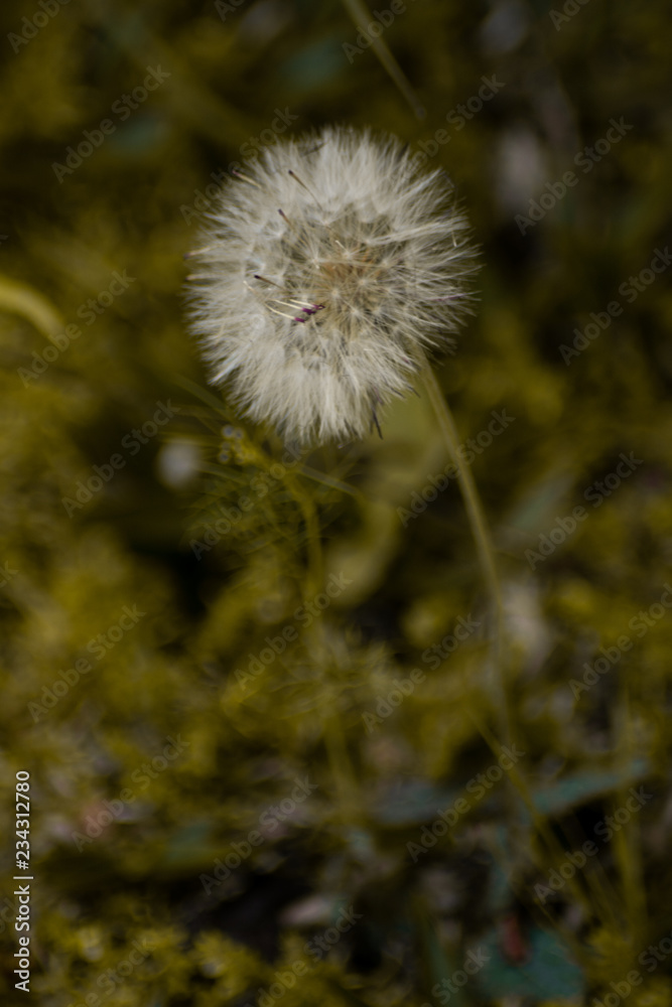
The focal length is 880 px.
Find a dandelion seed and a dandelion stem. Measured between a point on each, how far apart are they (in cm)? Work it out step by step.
Dandelion seed: at (330, 281), depth ≈ 13.5 cm
Dandelion stem: at (477, 533), depth ≈ 12.9 cm
Gap in the image plane ≈ 4.4 cm
Depth gap = 13.5 - 12.9 = 0.6 cm
Distance = √(gap in the image plane² + depth gap²) = √(4.4² + 0.6²) = 4.4 cm
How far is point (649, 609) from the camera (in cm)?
18.8
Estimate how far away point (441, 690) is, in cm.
19.2
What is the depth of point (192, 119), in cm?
20.1
